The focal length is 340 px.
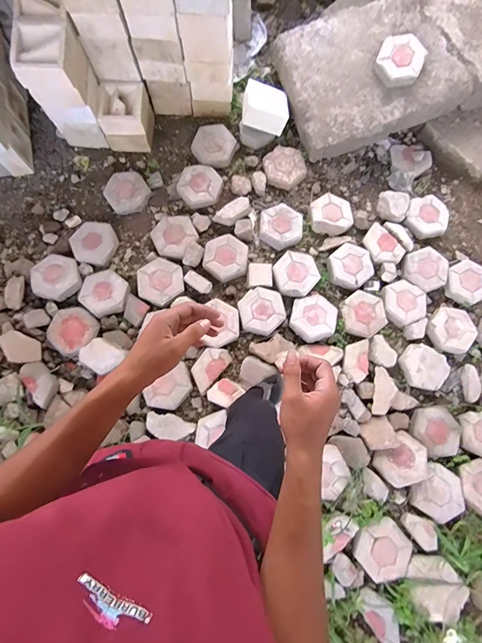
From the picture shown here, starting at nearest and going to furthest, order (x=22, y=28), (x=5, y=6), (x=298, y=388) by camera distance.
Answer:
(x=298, y=388)
(x=22, y=28)
(x=5, y=6)

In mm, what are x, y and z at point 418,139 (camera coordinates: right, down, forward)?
(912, -937, 1753)

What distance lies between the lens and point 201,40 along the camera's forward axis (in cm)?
142.1

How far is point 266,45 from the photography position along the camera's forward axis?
184.7 centimetres

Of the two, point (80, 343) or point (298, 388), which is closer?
point (298, 388)

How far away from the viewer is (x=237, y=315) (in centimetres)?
151.1

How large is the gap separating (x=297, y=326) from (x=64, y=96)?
4.510ft

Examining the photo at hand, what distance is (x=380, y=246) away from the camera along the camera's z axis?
1.63 meters

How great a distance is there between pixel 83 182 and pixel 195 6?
0.91m

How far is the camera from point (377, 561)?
1.30 metres

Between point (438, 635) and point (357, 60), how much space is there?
7.778 ft

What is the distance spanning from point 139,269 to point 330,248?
906 mm

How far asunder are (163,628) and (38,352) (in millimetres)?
1498

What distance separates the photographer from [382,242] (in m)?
1.64

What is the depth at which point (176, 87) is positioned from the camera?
1.64 meters

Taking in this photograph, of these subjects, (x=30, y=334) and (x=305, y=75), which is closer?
(x=30, y=334)

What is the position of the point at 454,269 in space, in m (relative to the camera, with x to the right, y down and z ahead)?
(1.012, -0.250, 1.622)

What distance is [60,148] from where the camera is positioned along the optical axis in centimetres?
175.5

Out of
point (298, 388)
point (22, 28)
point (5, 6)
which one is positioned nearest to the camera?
point (298, 388)

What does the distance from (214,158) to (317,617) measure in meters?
1.73

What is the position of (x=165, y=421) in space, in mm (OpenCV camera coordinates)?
(-311, 411, 1405)

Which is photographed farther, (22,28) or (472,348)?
(472,348)

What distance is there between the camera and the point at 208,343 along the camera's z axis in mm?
1486
